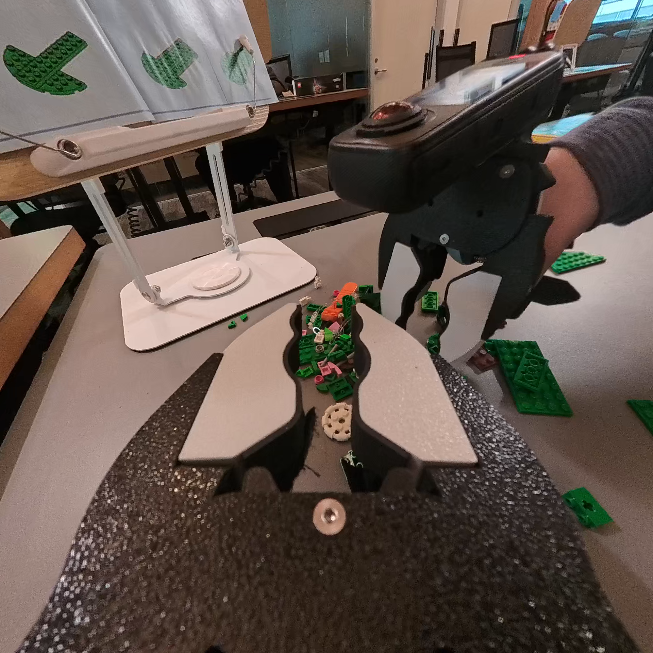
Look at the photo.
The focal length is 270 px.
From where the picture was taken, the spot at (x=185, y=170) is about one hundred thirty inches away.
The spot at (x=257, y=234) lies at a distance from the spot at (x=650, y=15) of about two hundred fifty-nine inches.
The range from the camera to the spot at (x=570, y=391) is eight inches.
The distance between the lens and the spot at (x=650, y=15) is one hundred forty inches.
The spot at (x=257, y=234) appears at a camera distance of eighteen inches.
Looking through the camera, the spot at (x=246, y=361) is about four inches away.
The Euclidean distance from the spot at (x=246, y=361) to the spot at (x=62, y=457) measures eight inches.
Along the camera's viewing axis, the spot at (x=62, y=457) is eight inches out.
